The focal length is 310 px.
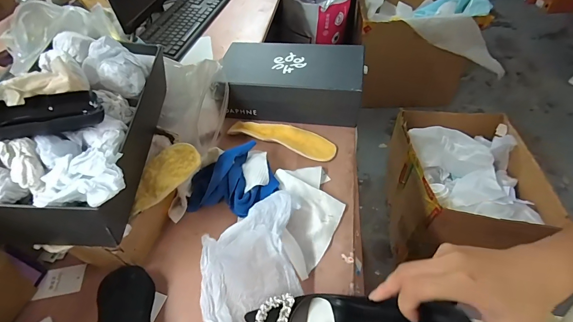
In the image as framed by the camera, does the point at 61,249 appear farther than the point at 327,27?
No

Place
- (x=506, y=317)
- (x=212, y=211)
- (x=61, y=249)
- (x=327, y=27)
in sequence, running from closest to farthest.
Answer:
1. (x=506, y=317)
2. (x=61, y=249)
3. (x=212, y=211)
4. (x=327, y=27)

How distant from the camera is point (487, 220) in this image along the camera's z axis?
800 millimetres

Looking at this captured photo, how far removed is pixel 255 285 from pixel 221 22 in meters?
0.79

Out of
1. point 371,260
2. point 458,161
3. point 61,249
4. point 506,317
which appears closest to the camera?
point 506,317

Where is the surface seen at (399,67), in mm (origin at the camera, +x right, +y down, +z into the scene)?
(619, -519, 1711)

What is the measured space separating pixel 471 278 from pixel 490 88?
1827mm

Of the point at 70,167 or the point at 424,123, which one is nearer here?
the point at 70,167

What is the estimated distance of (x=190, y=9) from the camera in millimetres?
974

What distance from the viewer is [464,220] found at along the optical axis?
81.8cm

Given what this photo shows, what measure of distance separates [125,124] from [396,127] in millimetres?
904

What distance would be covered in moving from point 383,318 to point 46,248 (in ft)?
1.27

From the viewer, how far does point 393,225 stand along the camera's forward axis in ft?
3.76

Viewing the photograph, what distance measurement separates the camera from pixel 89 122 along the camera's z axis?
13.37 inches

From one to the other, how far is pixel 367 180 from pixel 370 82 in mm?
686

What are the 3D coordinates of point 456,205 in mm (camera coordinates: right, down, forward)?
(500, 129, 941)

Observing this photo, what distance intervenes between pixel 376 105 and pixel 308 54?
1.51m

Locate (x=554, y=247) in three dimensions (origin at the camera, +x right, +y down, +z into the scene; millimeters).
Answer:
(237, 76, 287)

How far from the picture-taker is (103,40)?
38.9cm

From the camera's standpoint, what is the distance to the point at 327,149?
1.894 ft

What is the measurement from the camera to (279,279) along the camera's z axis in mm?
401

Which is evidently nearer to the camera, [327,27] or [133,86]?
[133,86]

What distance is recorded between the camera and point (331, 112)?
0.61 meters
